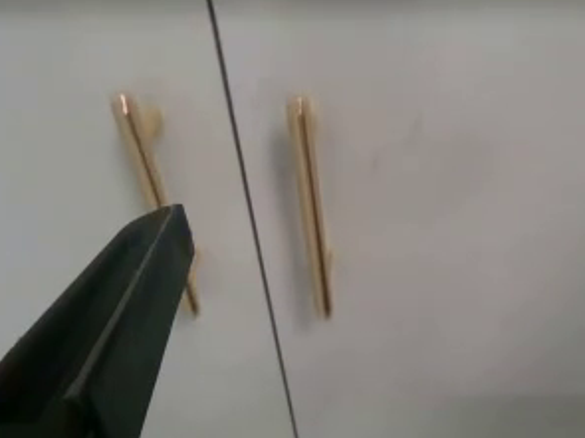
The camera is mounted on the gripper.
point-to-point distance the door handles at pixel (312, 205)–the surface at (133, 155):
0.09 m
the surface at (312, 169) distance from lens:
0.31 m
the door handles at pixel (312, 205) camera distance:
0.33 m
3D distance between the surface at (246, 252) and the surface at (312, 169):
0.09 m
